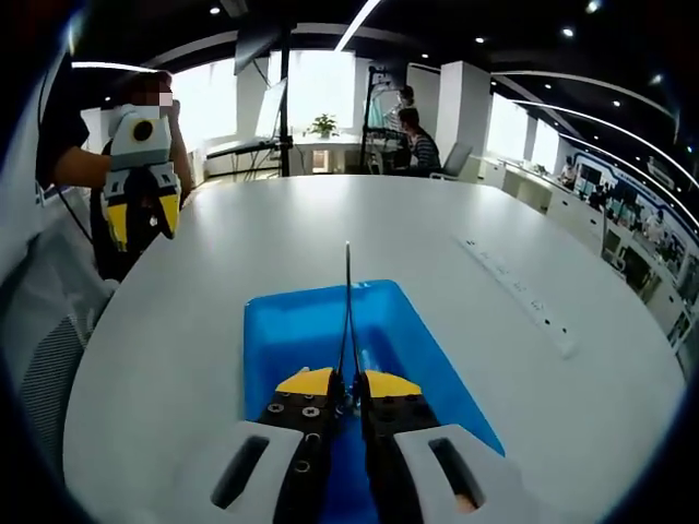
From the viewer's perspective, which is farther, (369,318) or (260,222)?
(260,222)

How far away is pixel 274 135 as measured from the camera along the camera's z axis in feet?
2.25

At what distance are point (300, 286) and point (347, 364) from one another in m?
0.11

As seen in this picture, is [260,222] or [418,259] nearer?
[418,259]

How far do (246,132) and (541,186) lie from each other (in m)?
4.80

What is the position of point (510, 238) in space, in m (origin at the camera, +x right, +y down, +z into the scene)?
(0.346, -0.062, 0.412)

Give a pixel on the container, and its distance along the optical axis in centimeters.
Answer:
(284, 328), 17.6 centimeters

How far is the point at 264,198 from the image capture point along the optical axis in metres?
0.51

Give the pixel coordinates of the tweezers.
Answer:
(347, 312)

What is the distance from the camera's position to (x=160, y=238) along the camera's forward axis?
0.34 meters

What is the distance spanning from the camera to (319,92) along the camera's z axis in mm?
3100

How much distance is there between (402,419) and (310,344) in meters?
0.13

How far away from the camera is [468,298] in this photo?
252mm

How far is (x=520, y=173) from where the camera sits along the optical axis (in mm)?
2285

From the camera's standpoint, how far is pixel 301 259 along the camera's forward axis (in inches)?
11.91

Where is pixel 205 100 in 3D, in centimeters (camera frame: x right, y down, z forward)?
(-262.8, -300.9, 272.1)

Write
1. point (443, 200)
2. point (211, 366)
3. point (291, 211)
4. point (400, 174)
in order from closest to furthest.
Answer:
1. point (211, 366)
2. point (291, 211)
3. point (443, 200)
4. point (400, 174)

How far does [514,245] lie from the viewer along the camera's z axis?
0.39m

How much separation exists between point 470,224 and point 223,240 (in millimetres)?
482
